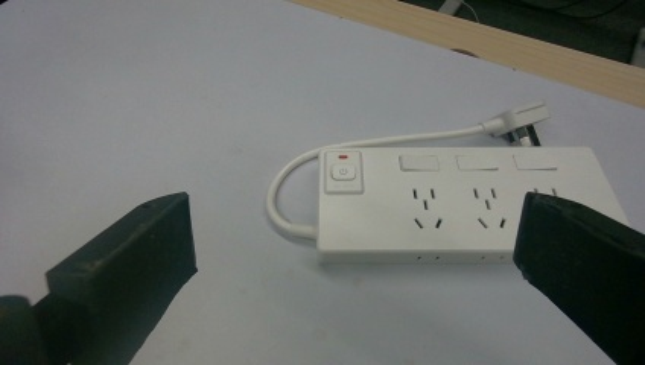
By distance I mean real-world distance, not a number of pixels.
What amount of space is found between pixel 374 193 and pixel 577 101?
230 millimetres

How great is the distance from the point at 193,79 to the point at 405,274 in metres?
0.282

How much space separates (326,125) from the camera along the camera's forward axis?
0.307m

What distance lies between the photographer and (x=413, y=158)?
0.253 meters

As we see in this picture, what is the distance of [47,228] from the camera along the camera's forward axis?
0.855ft

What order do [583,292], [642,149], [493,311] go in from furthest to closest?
[642,149]
[493,311]
[583,292]

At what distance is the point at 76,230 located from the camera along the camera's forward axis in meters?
0.259

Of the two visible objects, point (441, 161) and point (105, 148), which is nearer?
point (441, 161)

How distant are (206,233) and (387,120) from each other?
186 mm

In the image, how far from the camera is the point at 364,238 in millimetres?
224

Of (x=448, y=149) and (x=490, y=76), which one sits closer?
(x=448, y=149)

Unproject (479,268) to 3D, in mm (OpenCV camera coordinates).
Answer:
(112, 62, 234)

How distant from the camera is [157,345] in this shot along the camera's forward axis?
214 millimetres

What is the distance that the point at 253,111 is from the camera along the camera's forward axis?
0.319m

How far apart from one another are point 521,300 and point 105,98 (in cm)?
40.8

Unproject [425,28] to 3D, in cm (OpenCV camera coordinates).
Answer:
(12.6, -18.8, 40.2)

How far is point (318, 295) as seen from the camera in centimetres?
22.8

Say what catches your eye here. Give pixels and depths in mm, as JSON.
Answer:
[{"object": "strip", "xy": [457, 201], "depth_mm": 235}, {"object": "red-lit switch", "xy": [343, 174], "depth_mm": 248}, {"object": "plug", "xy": [522, 119], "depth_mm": 261}]
